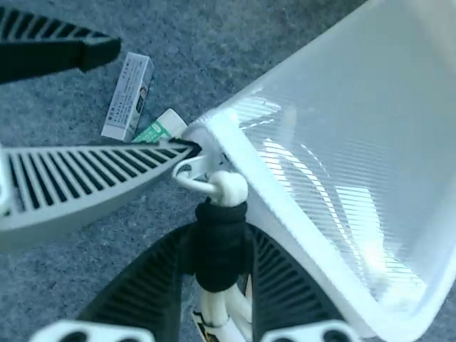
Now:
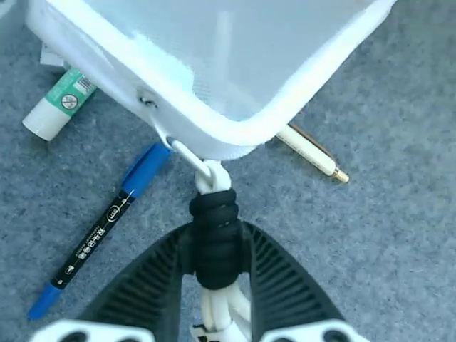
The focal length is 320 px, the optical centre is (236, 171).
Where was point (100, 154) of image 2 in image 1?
[143, 233]
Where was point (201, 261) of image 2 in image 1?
on the gripper
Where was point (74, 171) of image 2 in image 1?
[114, 247]
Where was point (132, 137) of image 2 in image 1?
[180, 218]
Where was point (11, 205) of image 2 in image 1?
[42, 276]
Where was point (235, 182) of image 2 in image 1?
hidden
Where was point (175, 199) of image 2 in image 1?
hidden
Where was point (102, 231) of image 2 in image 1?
hidden
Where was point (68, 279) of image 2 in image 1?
out of view
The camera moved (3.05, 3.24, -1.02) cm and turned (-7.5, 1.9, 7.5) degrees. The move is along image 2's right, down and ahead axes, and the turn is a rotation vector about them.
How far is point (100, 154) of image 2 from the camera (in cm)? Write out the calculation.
Match in image 1: (143, 233)
Lens distortion: small
With the camera's turn undone = (143, 233) rotated by (7.5, -1.9, -7.5) degrees = (139, 203)
Disparity in y = 203 - 154 = 49 px
Pixels from centre = 203 - 171 = 32 px
Depth = (focal length · move down - pixels from centre · move ahead) / disparity = (320 · 3.24 - 32 · (-1.02)) / 49 = (1036.8 - (-32.64)) / 49 = 1069.44 / 49 = 21.8 cm
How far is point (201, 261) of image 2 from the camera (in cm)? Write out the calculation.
Match in image 1: it moves with the camera, so can't triangulate
Depth by eye ≈ 11.6 cm
